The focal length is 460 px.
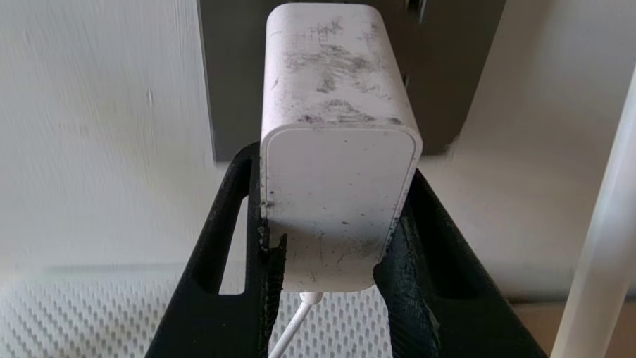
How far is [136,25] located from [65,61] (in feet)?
0.088

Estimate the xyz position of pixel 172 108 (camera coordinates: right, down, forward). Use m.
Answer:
(-0.050, -0.024, 0.153)

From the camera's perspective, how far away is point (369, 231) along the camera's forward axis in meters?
0.102

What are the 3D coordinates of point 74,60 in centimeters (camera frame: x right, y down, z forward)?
(-7.6, -3.7, 13.8)

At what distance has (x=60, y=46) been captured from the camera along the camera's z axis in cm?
13.4

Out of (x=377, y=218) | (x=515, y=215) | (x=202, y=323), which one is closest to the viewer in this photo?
(x=202, y=323)

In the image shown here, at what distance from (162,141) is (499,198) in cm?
13.8

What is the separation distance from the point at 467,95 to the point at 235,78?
0.247 ft

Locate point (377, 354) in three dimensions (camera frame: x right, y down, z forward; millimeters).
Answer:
(25, 74, 195)

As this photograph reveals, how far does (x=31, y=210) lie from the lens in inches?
6.92

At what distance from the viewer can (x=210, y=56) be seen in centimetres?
13.3

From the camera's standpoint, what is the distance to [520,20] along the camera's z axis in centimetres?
14.5

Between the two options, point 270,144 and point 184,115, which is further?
point 184,115

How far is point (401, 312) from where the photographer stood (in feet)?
0.303

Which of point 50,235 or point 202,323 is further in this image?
point 50,235

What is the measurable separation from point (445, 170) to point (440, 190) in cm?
1.1

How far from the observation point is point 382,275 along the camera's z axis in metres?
0.107

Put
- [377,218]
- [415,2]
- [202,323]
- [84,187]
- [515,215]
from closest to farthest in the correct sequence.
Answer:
[202,323], [377,218], [415,2], [84,187], [515,215]

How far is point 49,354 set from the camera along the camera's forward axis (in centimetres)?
17.3

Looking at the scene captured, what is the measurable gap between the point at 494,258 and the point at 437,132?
9.3 cm

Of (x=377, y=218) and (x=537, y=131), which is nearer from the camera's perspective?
(x=377, y=218)

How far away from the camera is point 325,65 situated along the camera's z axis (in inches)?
3.76

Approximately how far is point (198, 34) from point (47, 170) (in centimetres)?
8.1
